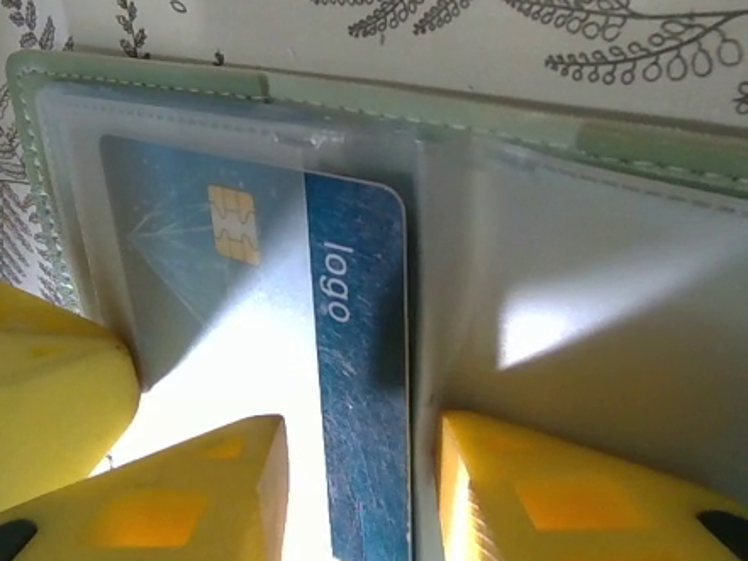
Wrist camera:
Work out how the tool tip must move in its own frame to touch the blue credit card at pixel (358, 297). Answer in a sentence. The blue credit card at pixel (358, 297) is 1 mm left, 20 mm up and 7 mm forward.
